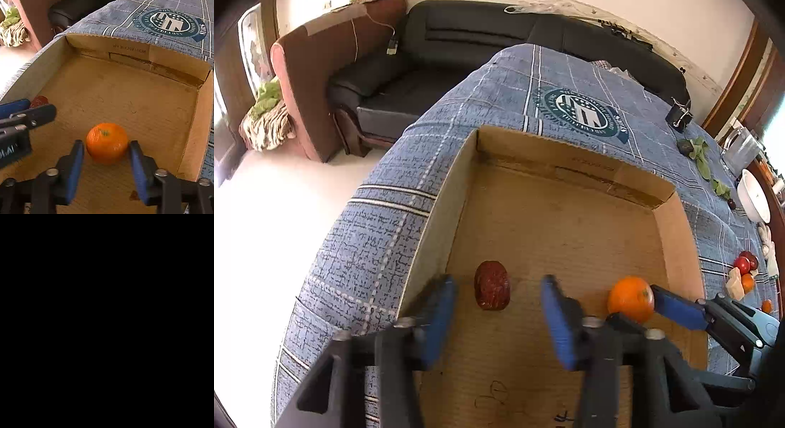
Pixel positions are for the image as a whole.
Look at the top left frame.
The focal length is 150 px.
width of the orange at column 107, row 143 in scene - 0.034 m
